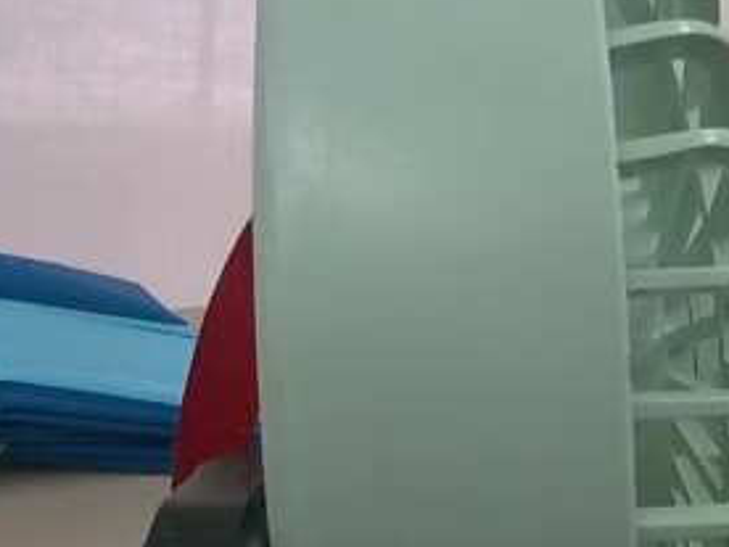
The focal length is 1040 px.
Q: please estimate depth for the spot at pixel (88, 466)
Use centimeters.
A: 41.5 centimeters
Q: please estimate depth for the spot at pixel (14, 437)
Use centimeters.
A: 39.0 centimeters
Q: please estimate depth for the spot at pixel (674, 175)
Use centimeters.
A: 8.6 centimeters
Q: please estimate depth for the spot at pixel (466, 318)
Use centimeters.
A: 6.9 centimeters
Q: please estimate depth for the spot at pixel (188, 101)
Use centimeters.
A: 70.1 centimeters
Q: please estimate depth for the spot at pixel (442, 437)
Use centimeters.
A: 6.8 centimeters
